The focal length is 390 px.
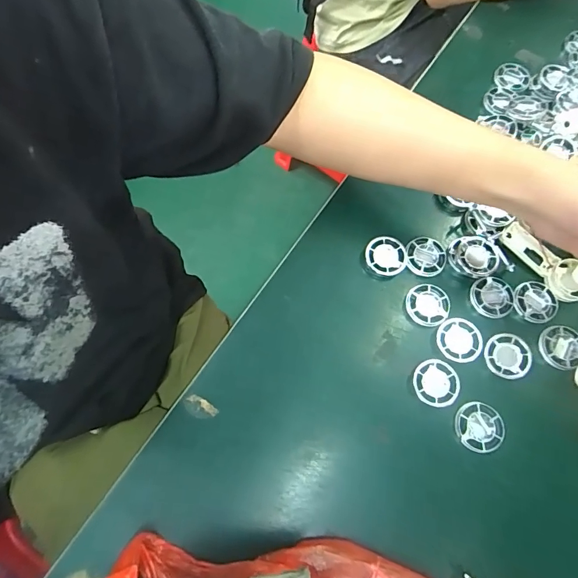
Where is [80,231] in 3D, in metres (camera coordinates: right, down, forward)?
(-0.149, -0.041, 0.282)

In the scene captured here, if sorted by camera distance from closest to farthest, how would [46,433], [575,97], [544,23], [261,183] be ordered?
[46,433], [575,97], [544,23], [261,183]

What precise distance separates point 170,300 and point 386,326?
0.23 metres

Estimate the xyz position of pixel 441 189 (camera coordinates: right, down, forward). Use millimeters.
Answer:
(126, -82, 325)

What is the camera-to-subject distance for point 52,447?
39.3 centimetres

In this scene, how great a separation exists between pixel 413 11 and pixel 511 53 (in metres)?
0.32

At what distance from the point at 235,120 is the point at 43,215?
14.5cm

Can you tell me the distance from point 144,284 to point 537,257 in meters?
0.40

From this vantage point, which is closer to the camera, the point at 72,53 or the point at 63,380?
the point at 72,53

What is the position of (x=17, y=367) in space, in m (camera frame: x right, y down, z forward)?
(-0.232, 0.067, 0.337)

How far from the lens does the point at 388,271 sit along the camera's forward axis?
371mm

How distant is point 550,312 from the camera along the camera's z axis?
0.36 metres

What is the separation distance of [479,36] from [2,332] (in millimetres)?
609

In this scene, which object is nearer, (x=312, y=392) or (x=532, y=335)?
(x=532, y=335)

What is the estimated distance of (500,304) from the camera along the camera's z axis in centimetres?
36.5

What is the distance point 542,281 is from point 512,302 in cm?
4.0

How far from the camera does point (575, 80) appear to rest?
441 mm

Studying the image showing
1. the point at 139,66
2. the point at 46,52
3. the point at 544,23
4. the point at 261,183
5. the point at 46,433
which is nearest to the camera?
the point at 46,52

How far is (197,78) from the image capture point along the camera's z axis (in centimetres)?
25.4

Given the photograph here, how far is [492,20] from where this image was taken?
50.6 centimetres

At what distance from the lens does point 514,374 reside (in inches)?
13.48

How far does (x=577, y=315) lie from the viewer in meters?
0.37

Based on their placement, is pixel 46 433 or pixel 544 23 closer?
pixel 46 433
